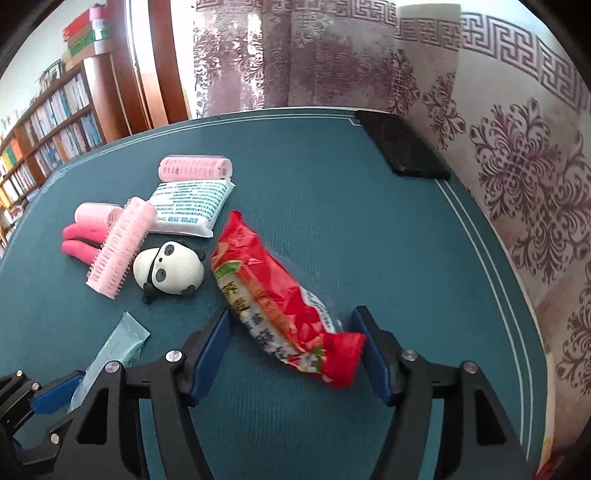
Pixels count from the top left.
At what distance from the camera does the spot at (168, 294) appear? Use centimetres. 13.3
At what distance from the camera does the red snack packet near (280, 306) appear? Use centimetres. 10.3
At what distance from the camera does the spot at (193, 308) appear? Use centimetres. 12.8
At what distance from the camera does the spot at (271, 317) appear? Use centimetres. 10.1
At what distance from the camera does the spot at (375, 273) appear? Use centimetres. 14.1
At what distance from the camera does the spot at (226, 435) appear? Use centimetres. 8.5
